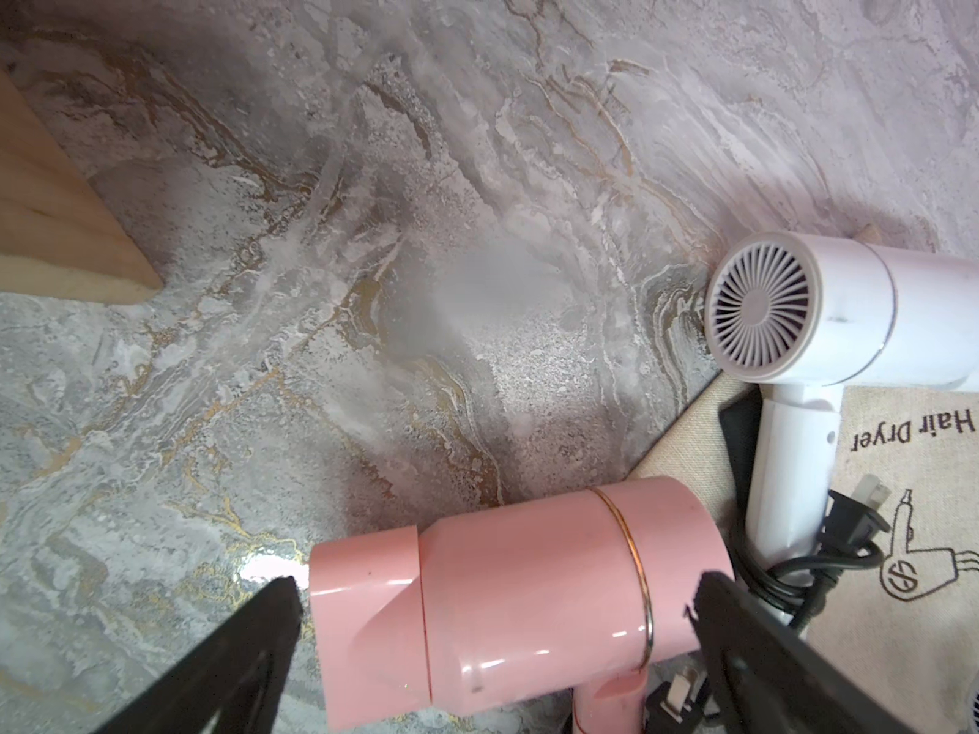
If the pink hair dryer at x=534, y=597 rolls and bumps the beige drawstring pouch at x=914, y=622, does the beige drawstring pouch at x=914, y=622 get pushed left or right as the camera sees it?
Right
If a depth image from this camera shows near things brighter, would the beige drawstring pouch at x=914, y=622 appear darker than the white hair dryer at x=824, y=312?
Yes
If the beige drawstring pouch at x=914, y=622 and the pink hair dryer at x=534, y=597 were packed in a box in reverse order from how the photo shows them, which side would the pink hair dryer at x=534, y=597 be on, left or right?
Right
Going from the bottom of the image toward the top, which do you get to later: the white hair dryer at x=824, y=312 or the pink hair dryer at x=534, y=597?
The white hair dryer
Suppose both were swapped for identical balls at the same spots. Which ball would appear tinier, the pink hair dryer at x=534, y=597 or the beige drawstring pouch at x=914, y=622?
The beige drawstring pouch
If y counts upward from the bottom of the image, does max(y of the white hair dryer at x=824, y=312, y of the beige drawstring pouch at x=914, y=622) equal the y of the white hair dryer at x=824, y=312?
Yes
